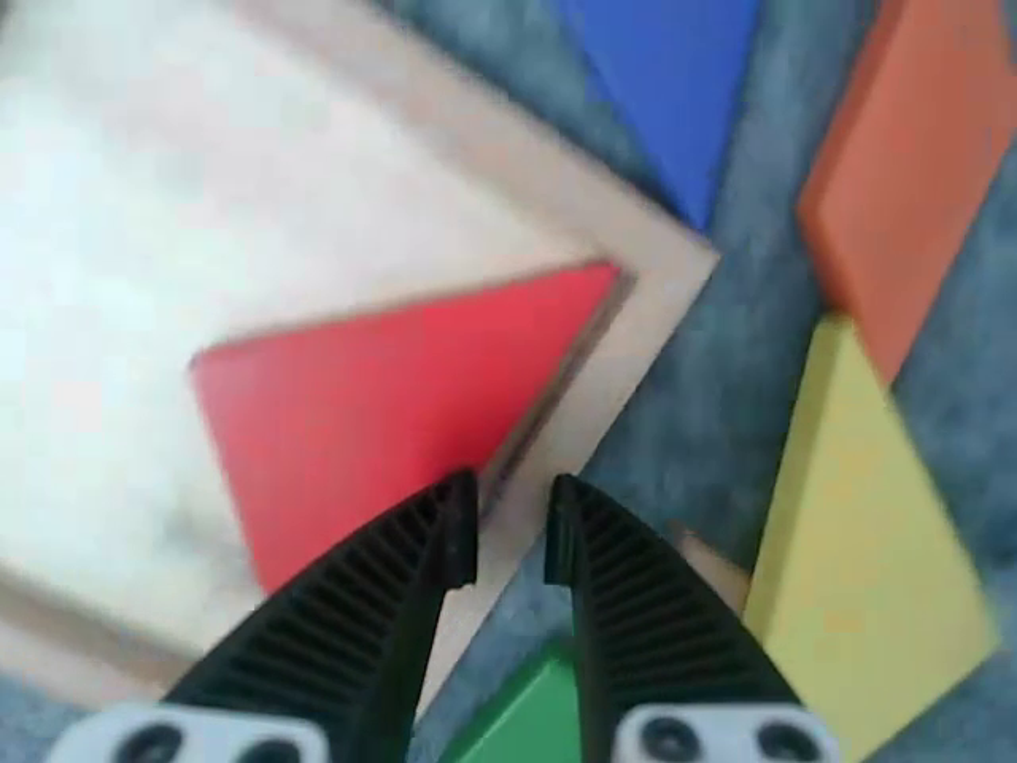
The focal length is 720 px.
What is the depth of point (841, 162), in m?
0.11
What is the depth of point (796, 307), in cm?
12.3
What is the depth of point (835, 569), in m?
0.12
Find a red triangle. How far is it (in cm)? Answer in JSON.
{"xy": [337, 417], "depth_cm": 12.2}
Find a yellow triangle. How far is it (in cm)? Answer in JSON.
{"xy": [866, 608], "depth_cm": 12.5}
